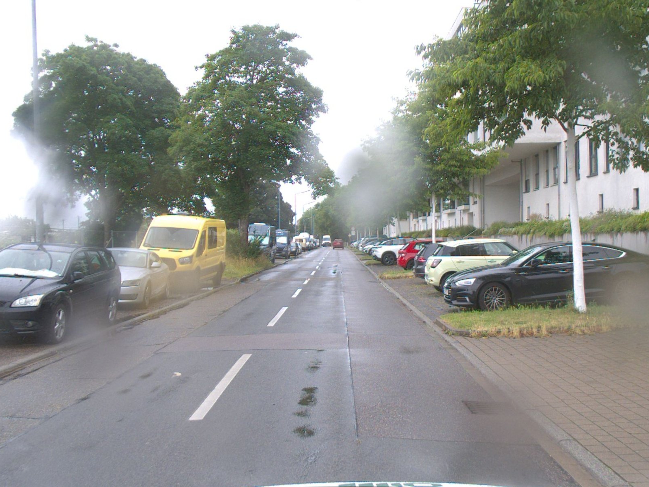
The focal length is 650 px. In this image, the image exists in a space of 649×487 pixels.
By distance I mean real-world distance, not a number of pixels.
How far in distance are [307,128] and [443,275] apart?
22.8 meters

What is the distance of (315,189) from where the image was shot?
4067 cm

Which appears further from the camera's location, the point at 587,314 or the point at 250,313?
the point at 250,313

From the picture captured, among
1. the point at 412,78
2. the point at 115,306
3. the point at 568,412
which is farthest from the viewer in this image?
the point at 115,306

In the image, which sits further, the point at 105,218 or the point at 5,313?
the point at 105,218

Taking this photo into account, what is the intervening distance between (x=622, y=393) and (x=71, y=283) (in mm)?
8677

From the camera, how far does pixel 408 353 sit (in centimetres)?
937

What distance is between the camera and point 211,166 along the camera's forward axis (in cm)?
3729

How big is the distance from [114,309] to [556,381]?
9280mm

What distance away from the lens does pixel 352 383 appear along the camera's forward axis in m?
7.16

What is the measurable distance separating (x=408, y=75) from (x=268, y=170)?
27.0 meters

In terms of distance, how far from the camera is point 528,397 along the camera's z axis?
21.9 feet

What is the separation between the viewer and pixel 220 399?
676 centimetres

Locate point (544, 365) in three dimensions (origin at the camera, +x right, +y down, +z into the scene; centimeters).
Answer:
(275, 145, 806)

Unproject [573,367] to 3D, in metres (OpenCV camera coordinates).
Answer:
(3.06, 1.45, 7.92)

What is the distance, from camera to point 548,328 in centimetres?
1060

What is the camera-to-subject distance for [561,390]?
683cm

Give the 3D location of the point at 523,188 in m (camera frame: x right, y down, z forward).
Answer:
(14.13, -3.73, 45.81)

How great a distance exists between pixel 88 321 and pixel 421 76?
7.40 metres

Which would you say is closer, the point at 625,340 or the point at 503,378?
the point at 503,378

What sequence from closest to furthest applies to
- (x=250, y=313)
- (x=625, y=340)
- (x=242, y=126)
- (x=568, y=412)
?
(x=568, y=412) < (x=625, y=340) < (x=250, y=313) < (x=242, y=126)

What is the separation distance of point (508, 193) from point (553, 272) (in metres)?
45.4

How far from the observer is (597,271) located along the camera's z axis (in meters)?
13.5
